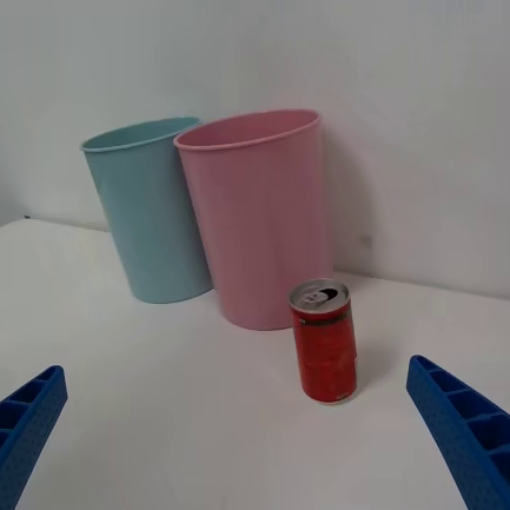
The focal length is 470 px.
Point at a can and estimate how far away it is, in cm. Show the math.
Location: (324, 332)
Edge pixels: (317, 279), (334, 401)
Size in pixels = √((334 − 317)² + (401 − 279)²) = 123 px
Actual size ≈ 11.0 cm
Distance = focal length × actual size ÷ size in pixels = 470 × 11.0 ÷ 123 = 42.0 cm
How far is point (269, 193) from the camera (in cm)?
47.0
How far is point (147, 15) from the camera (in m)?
0.639
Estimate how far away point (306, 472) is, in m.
0.358
